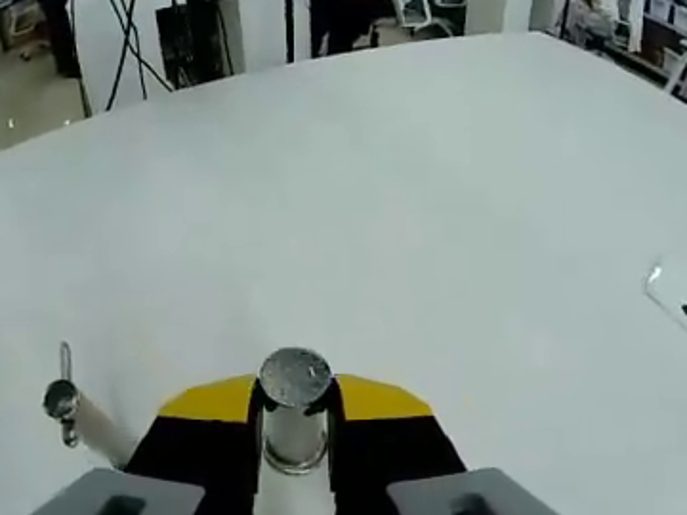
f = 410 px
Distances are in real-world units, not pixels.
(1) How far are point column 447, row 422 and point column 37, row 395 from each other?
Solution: 19.3 centimeters
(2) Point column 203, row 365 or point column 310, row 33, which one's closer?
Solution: Point column 203, row 365
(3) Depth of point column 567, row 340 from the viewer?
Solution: 19.7 centimeters
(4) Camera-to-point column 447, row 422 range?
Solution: 16.7 centimeters
